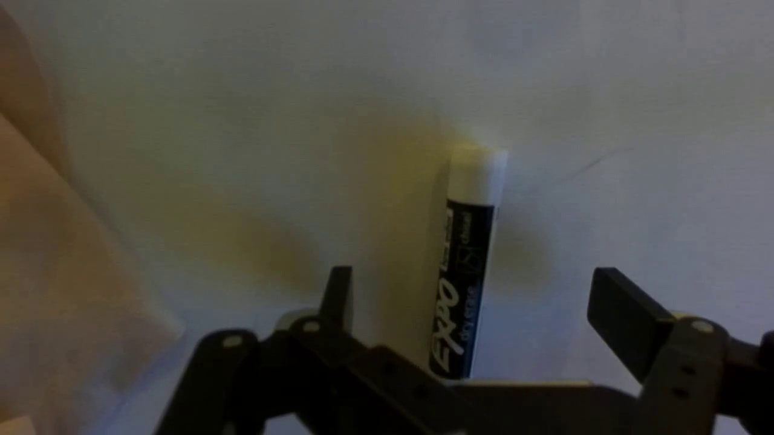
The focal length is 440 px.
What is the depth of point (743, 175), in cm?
16.8
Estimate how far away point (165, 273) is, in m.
0.166
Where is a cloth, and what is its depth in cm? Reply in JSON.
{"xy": [87, 331], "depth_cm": 16.1}
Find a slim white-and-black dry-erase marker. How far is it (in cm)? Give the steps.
Location: (476, 174)
Endpoints: (448, 378), (480, 146)
Size in pixels = √((480 − 448)² + (378 − 146)²) = 234 px
Physical size ≈ 8.5 cm
Depth = focal length × physical size / size in pixels = 440 × 8.5 / 234 = 16.0 cm
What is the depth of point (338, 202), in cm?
16.3
